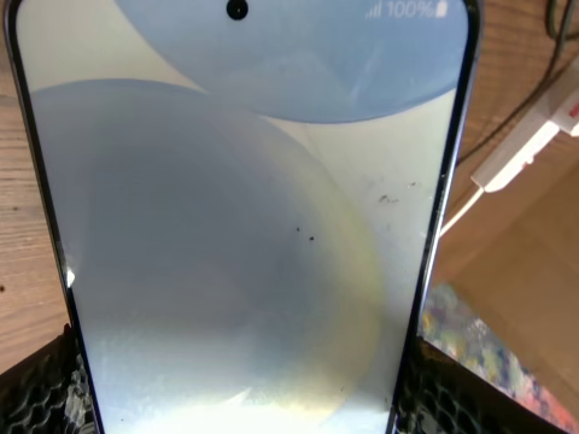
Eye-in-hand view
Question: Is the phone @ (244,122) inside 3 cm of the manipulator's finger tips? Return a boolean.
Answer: false

